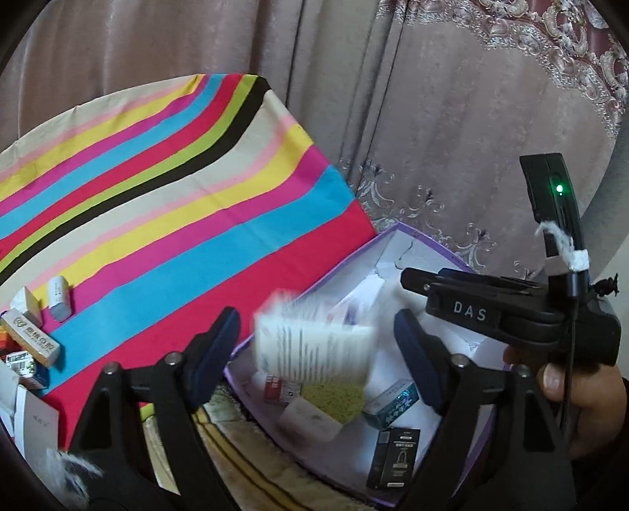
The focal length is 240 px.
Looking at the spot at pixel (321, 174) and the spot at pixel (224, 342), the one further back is the spot at pixel (321, 174).
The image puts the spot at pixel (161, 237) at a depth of 25.7 centimeters.
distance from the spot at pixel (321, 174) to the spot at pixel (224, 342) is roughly 31.2 centimeters
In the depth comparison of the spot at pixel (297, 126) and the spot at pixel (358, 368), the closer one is the spot at pixel (358, 368).
